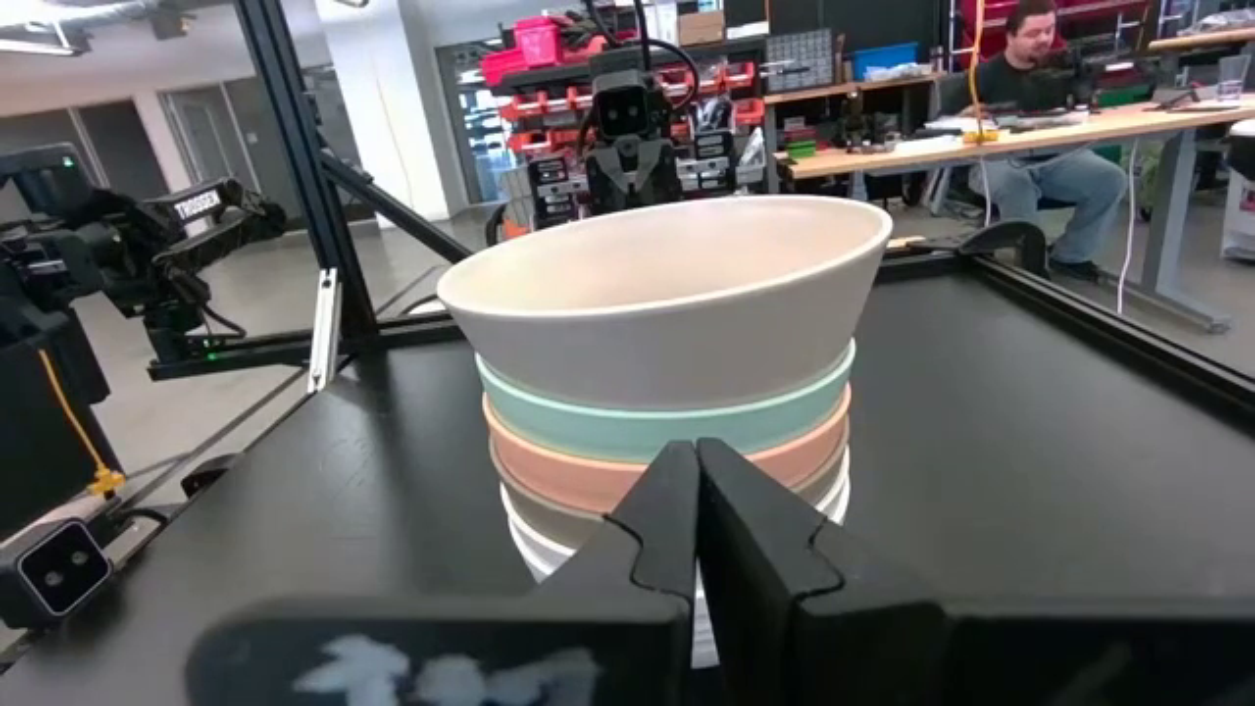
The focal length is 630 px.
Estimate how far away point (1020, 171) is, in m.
2.505
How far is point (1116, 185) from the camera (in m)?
2.549
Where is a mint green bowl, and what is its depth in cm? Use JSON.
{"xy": [608, 434], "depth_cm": 20.5}
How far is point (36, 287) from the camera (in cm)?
57.3
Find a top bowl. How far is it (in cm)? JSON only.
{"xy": [677, 304], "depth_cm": 17.8}
